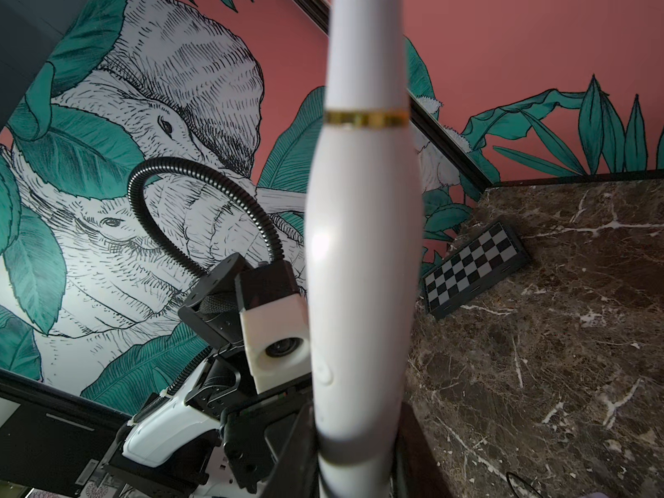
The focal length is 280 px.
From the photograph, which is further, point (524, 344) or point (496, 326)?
point (496, 326)

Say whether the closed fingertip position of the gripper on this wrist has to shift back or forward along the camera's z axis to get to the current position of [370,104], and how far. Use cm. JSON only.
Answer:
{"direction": "back", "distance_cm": 4.8}

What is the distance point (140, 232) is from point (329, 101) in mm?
735

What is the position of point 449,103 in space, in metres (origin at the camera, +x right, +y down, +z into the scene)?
(0.275, -0.315, 0.638)

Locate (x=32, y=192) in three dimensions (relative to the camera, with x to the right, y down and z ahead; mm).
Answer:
(-596, -104, 606)

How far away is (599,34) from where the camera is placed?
1.155 ft

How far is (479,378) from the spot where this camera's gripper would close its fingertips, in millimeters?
507

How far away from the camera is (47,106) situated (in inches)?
23.11

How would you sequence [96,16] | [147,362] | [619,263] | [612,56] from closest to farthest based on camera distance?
1. [612,56]
2. [619,263]
3. [96,16]
4. [147,362]

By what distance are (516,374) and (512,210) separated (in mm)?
365

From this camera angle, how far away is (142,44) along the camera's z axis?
0.604 meters

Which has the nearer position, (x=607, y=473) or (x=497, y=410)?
(x=607, y=473)

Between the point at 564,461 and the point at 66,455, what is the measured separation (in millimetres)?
1015

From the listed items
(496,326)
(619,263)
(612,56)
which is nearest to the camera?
(612,56)

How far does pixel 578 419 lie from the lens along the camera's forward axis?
0.342 metres

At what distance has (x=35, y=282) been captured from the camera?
24.94 inches

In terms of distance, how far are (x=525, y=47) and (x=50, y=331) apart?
1060 mm

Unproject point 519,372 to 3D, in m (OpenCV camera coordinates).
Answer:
(0.311, 0.191, 0.436)

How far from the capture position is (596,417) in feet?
1.074

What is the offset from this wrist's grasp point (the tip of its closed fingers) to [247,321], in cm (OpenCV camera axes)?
(-4.6, -2.2, 3.9)

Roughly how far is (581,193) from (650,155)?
104 millimetres

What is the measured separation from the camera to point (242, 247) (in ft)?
2.286

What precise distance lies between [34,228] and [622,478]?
102.8 centimetres

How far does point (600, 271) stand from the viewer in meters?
0.411

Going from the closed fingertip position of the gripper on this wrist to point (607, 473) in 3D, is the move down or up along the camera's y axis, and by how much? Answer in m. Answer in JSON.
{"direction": "down", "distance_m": 0.191}

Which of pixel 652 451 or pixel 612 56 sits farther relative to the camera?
pixel 612 56

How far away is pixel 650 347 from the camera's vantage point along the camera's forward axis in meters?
0.318
